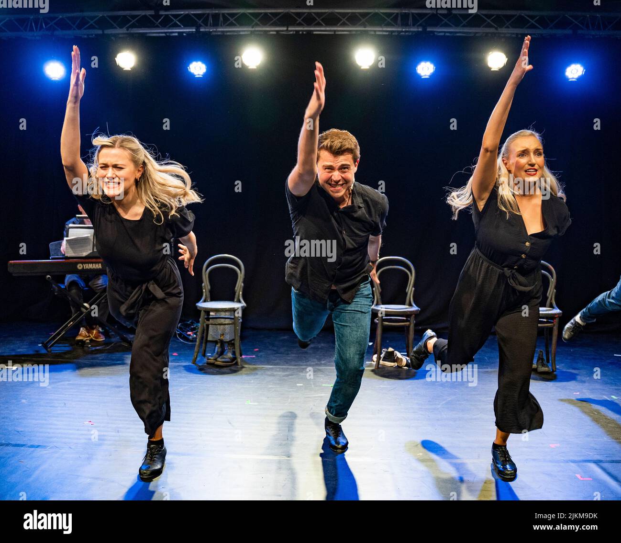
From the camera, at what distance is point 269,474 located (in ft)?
8.14

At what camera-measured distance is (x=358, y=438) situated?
3000 mm

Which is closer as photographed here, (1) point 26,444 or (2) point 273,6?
(1) point 26,444

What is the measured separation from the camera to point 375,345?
4887 millimetres

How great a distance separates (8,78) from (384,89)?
496cm

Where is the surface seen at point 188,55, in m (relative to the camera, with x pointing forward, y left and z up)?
(6.30, 1.54, 2.72)

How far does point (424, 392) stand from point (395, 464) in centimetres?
143

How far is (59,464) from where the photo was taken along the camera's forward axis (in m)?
2.59

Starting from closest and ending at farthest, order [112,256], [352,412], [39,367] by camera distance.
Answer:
1. [112,256]
2. [352,412]
3. [39,367]

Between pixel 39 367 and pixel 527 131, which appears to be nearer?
pixel 527 131

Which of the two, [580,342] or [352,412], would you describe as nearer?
[352,412]

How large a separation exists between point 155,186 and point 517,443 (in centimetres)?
247

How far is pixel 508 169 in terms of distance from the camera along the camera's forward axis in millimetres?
2514

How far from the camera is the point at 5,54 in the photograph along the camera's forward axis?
21.6ft

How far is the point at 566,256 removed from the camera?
642 centimetres

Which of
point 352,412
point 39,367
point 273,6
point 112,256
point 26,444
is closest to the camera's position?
point 112,256

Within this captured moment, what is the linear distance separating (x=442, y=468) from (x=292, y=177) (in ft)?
5.46

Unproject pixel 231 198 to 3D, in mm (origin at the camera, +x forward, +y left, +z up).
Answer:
(6488, 1030, 949)

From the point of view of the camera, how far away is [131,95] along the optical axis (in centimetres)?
648

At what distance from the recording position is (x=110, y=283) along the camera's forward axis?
8.20ft

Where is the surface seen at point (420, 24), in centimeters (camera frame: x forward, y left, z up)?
(592, -130, 293)

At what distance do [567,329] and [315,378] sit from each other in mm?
2023

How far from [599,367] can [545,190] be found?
304cm
